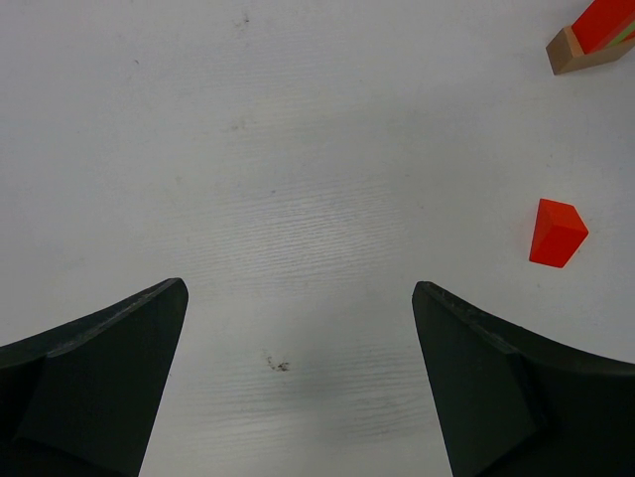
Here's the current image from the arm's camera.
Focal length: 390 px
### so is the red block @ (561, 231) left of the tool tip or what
No.

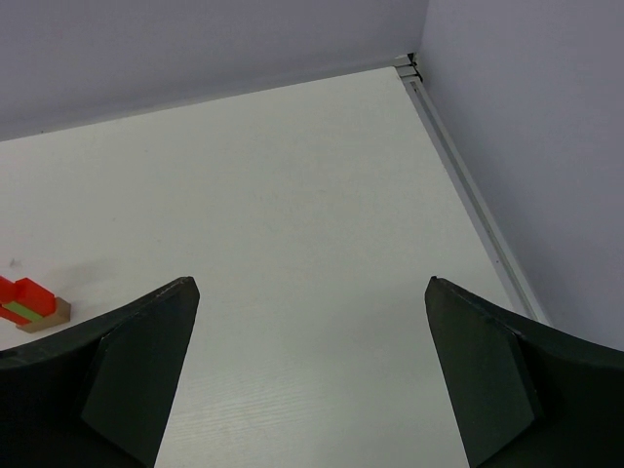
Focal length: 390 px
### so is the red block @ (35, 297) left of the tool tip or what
Yes.

